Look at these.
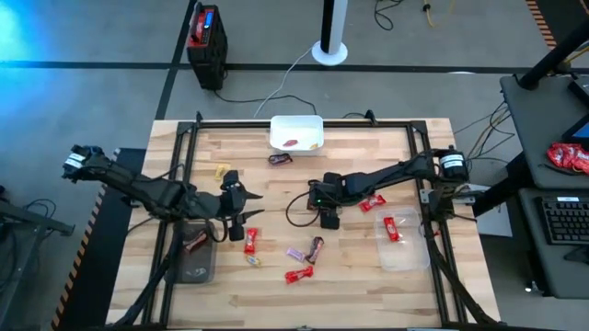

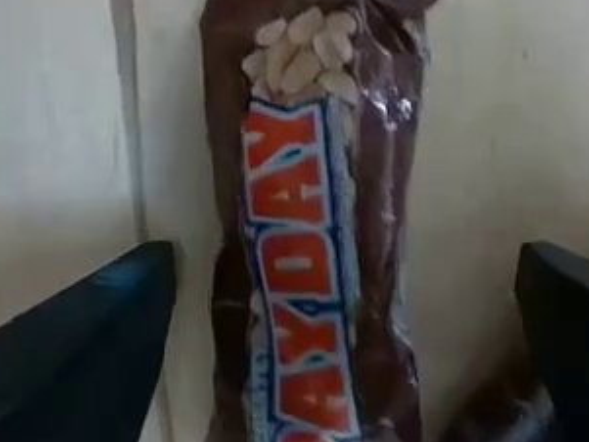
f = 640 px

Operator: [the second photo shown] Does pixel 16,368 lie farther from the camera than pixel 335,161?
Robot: no
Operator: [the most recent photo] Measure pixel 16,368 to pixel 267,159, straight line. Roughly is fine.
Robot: about 4 cm
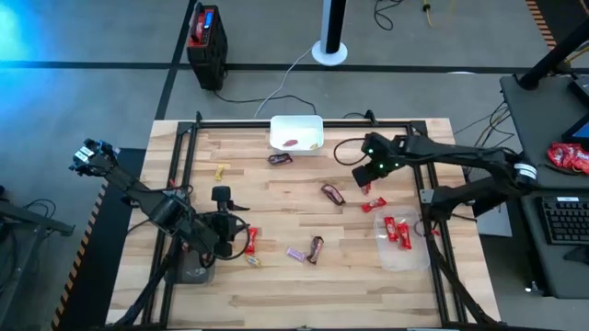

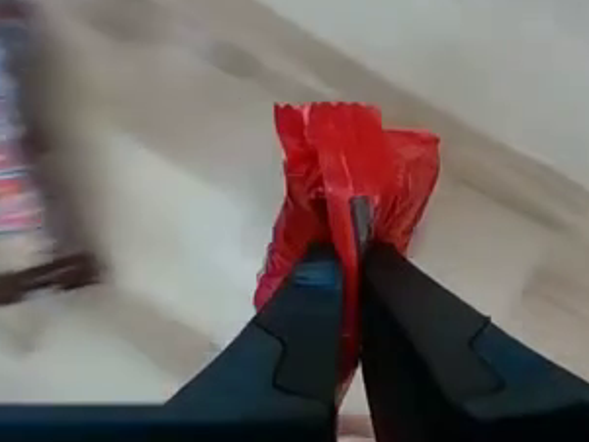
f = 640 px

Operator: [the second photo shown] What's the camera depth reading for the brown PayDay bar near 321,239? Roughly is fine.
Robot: about 9 cm
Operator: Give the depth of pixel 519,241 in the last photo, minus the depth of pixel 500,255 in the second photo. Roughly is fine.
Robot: 7 cm
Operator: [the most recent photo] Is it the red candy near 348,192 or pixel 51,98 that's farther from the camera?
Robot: pixel 51,98
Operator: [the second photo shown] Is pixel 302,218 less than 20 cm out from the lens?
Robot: yes
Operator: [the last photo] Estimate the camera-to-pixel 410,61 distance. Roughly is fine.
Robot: about 19 cm
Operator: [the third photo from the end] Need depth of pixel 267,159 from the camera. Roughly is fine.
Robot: about 9 cm
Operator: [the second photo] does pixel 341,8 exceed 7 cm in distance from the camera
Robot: yes
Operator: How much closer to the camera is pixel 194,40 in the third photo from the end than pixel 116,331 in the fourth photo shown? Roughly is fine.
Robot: 12 cm
